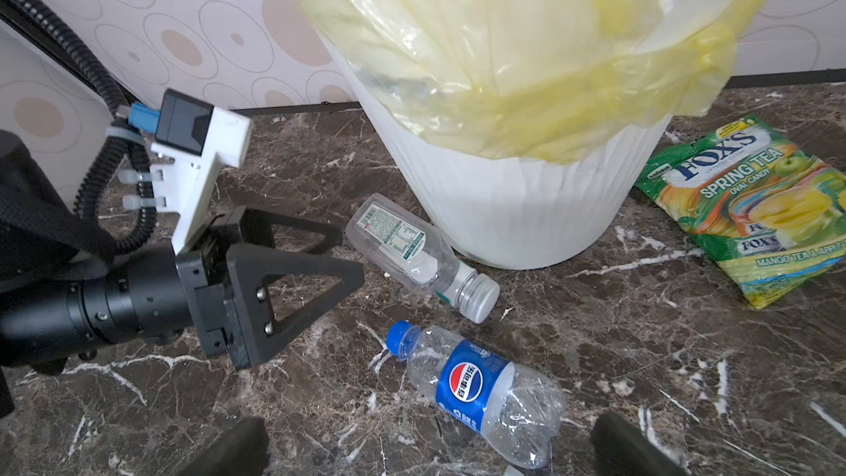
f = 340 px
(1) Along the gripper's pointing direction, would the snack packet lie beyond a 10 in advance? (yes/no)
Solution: No.
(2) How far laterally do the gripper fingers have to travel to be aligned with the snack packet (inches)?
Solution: right 11.3
